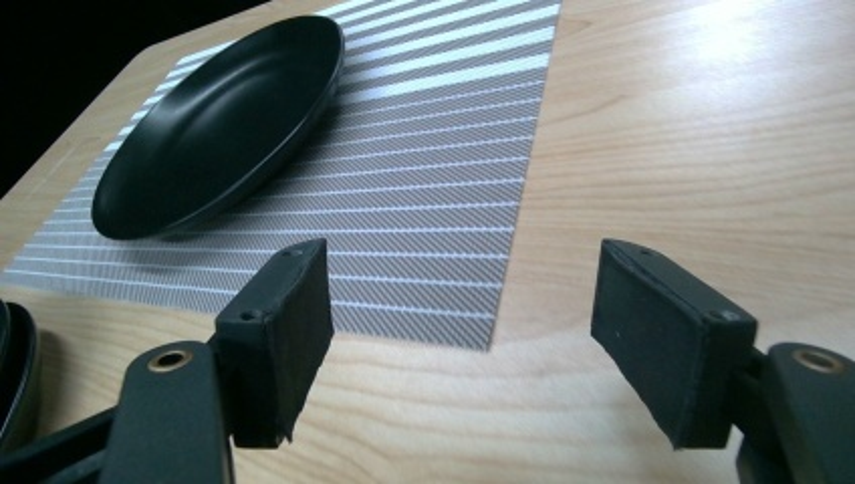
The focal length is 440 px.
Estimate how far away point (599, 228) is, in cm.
16.1
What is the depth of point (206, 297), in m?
0.238
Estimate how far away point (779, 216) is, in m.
0.137
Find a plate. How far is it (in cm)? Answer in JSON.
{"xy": [224, 130], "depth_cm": 33.3}
